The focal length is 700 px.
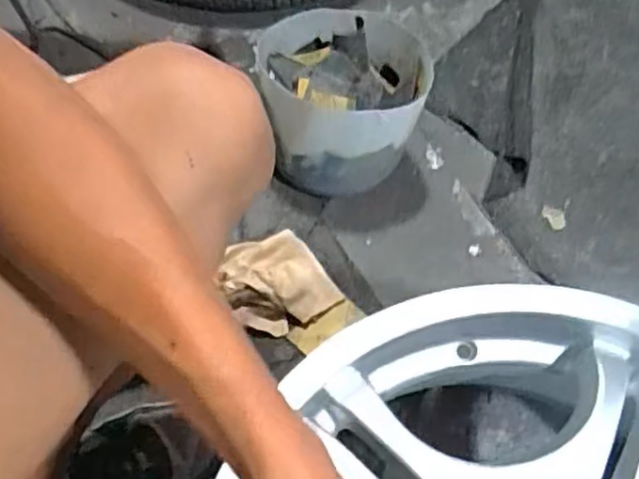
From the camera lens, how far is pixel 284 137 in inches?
27.62

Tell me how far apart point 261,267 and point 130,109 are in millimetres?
383

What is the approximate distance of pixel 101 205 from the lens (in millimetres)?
289

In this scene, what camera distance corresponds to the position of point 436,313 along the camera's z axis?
0.504m

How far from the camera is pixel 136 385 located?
68.4 centimetres

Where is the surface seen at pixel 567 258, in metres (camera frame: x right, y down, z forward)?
(0.271, 0.022, 0.776)

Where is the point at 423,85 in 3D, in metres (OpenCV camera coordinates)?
(0.105, -0.156, 0.715)

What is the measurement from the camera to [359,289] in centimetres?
74.3

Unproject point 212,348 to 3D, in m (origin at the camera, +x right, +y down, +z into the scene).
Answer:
(-0.045, 0.045, 0.285)

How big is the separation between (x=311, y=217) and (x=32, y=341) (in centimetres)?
43.7

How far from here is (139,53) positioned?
0.370 meters

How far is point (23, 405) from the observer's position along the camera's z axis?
0.388 meters

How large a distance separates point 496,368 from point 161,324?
34.4cm

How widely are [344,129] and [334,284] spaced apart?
16.4 centimetres

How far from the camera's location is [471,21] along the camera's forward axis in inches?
36.89

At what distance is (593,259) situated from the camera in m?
0.780
